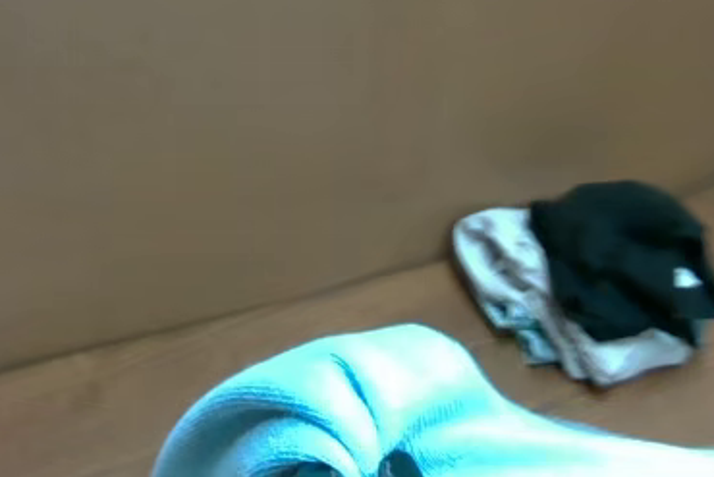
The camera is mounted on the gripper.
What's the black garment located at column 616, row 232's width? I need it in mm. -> Maybe 185mm.
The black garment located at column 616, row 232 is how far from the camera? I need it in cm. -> 74.3cm from the camera.
